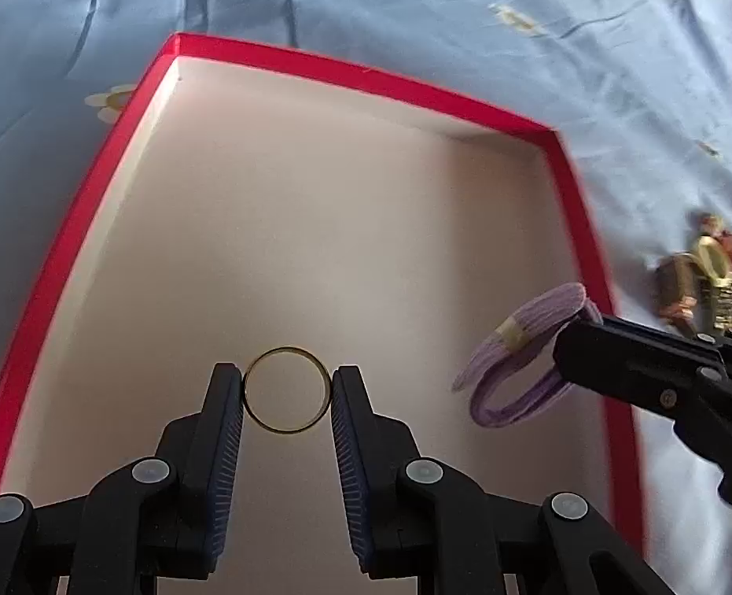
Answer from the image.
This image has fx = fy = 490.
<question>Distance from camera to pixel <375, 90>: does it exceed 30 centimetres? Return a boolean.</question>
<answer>False</answer>
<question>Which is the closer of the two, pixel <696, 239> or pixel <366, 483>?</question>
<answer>Pixel <366, 483></answer>
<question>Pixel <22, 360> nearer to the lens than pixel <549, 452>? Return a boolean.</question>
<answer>True</answer>
